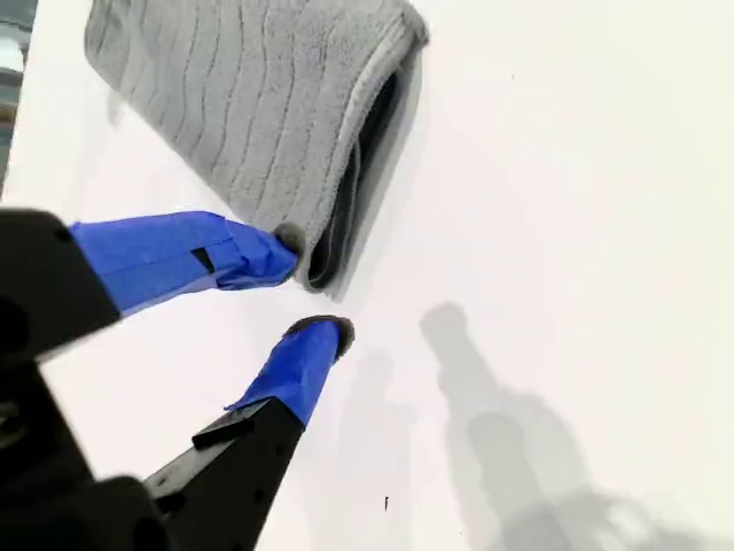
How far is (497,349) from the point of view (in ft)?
0.55

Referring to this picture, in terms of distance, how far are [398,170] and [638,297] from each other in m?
0.10

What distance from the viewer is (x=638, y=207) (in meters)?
0.14

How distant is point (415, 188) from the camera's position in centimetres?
18.9

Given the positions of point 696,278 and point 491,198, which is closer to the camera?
point 696,278

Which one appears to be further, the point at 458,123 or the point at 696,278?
the point at 458,123

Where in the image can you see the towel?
(254, 103)

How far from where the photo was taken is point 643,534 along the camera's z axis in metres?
0.13

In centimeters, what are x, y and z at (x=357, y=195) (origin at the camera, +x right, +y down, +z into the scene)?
(-0.6, -3.2, 21.0)

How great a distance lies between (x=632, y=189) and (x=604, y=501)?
85 mm

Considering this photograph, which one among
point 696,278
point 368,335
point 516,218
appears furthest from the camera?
point 368,335

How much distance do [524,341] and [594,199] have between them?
4.7 centimetres

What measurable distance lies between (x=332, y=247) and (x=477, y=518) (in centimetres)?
11.3

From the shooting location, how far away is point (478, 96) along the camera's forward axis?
0.17m

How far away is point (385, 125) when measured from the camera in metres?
0.20

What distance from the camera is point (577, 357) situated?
5.87 inches

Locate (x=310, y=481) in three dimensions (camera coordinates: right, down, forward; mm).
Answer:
(-26, 88, 223)

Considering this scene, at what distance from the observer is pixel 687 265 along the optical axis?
0.423ft
